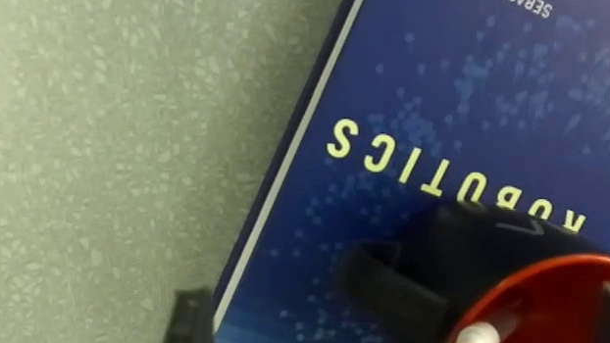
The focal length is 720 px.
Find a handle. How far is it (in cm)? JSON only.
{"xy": [393, 293], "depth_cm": 23.6}
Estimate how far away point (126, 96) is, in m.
0.304
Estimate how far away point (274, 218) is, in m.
0.295
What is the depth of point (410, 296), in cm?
23.2
